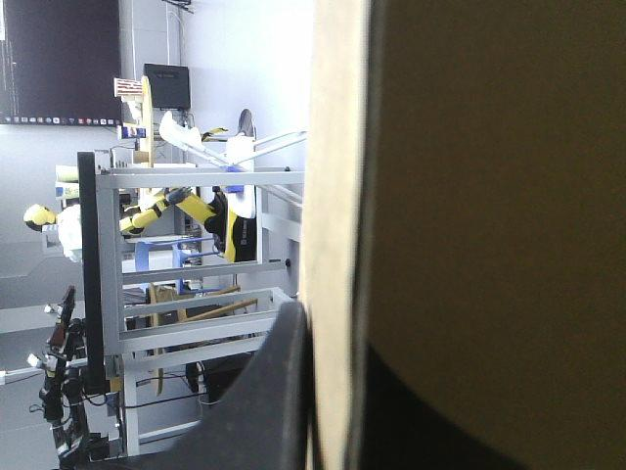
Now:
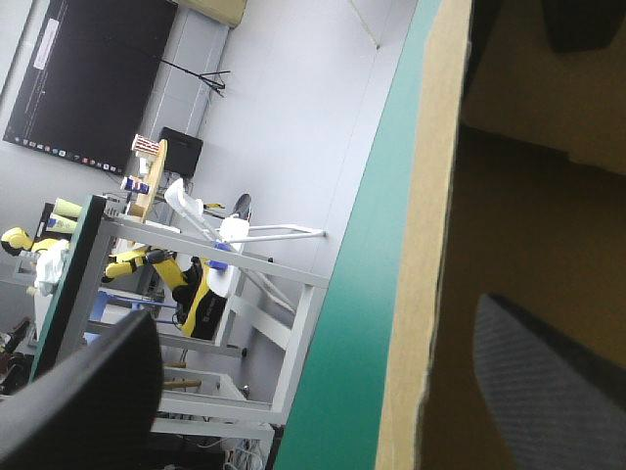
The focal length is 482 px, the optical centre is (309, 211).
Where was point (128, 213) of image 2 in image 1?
[134, 162]
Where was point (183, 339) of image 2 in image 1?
[229, 265]
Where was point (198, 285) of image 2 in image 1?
[226, 212]
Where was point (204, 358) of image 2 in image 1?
[254, 278]
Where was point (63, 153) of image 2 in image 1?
[57, 120]
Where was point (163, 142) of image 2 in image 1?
[144, 79]
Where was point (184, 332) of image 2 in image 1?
[228, 259]
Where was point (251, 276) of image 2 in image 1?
[272, 190]
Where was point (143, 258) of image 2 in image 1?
[164, 201]
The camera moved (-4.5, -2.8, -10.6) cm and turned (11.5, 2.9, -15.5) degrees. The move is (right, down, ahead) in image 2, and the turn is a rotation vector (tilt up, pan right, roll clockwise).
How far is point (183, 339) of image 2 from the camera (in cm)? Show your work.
Same point in image 1: (229, 265)
Lens distortion: small
Corrected for the turn = (229, 265) rotated by (-11.5, -2.9, 15.5) degrees = (175, 338)
Shift in x = 175 - 183 = -8 px, too small to triangulate
Depth by eye ≈ 302.7 cm
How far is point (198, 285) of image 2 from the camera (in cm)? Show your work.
Same point in image 1: (226, 212)
Lens distortion: small
Corrected for the turn = (226, 212) rotated by (-11.5, -2.9, 15.5) degrees = (189, 283)
Shift in x = 189 - 198 = -9 px, too small to triangulate
Depth by eye ≈ 357.0 cm
